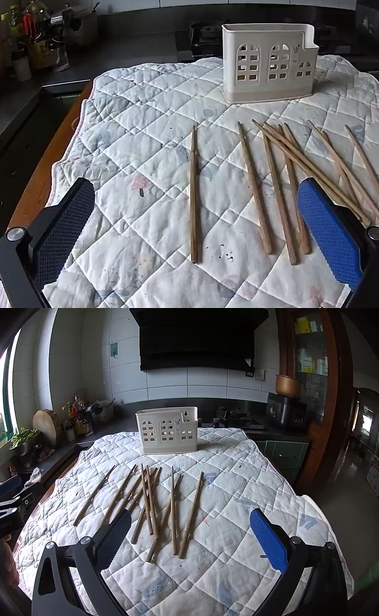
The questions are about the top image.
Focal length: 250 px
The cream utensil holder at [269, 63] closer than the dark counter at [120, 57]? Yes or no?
Yes.
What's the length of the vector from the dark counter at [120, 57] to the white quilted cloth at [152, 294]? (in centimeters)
80.5
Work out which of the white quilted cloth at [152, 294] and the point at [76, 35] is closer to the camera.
white quilted cloth at [152, 294]
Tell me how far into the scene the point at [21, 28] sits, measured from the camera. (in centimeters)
70.8
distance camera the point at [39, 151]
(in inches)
26.4
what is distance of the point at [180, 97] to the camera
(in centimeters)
51.3
